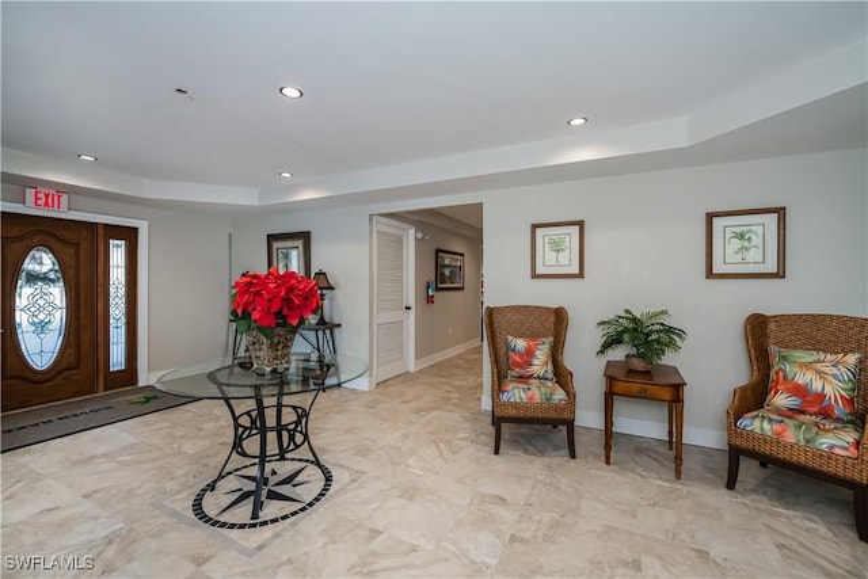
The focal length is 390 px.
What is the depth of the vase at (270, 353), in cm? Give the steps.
Edge pixels: (245, 338), (295, 338)
Real size ≈ 30.3 cm
Size in the image = 295 − 245 = 50 px
Depth = focal length × real size / size in the image = 390 × 30.3 / 50 = 236.3 cm
